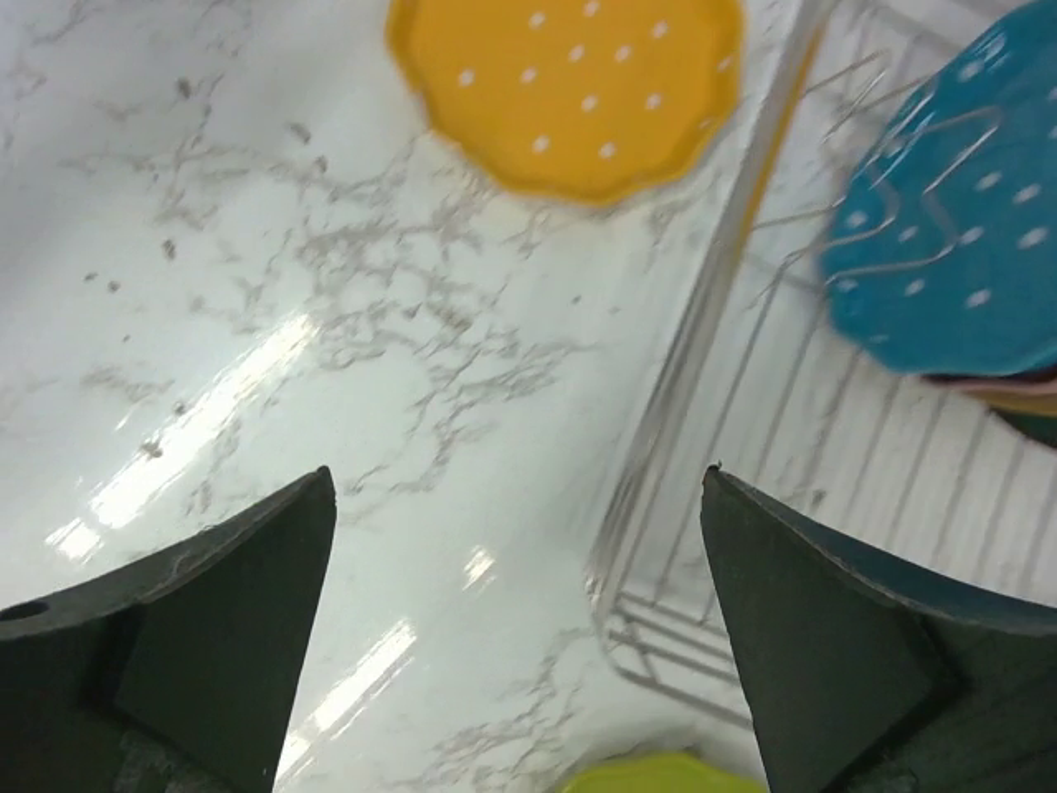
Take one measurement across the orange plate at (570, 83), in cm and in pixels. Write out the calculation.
Physical size ≈ 17.2 cm
Edges: (423, 103), (737, 103)
Apparent size = 737 - 423 = 314 px
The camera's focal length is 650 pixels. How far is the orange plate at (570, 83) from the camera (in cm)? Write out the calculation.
Distance = focal length · physical size / apparent size = 650 · 17.2 / 314 = 35.6 cm
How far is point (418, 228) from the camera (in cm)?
35.1
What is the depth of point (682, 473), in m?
0.369
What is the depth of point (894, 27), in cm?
39.4
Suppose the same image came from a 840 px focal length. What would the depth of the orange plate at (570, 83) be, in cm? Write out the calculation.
Distance = focal length · physical size / apparent size = 840 · 17.2 / 314 = 46.0 cm
